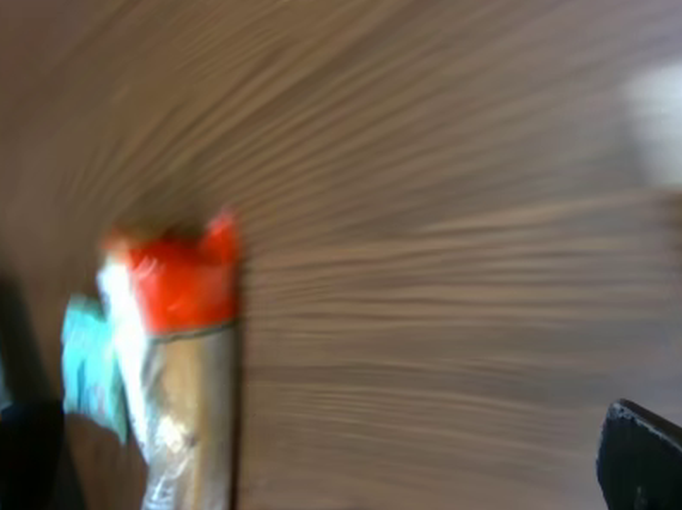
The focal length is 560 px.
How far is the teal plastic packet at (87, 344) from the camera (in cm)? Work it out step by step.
Real size ≈ 11.7 cm
Endpoints: (83, 298), (96, 423)
Size in the image = √((96 − 83)² + (423 − 298)²) = 126 px
Distance from the camera = focal length × real size ÷ size in the image = 560 × 11.7 ÷ 126 = 52.0 cm
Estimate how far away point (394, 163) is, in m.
0.290
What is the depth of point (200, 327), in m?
0.363
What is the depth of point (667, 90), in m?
0.207
